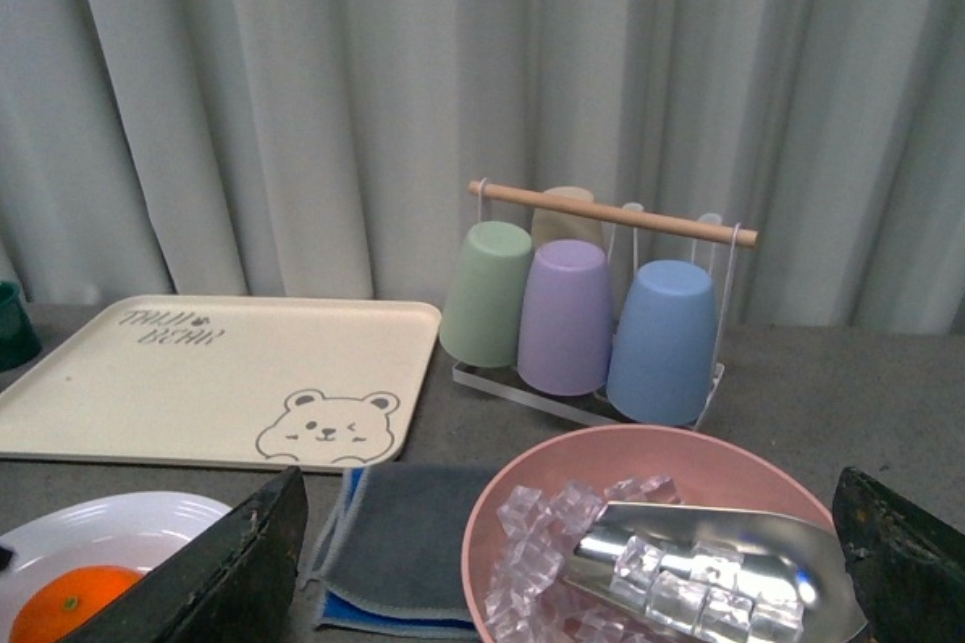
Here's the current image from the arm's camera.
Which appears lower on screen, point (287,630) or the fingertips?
point (287,630)
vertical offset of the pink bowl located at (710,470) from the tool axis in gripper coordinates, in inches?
down by 8
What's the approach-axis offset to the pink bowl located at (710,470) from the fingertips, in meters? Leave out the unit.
0.23
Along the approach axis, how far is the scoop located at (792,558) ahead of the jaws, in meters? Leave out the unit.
0.14
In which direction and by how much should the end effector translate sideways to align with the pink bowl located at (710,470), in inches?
right by 5
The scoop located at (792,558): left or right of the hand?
right
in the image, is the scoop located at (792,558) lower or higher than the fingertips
lower
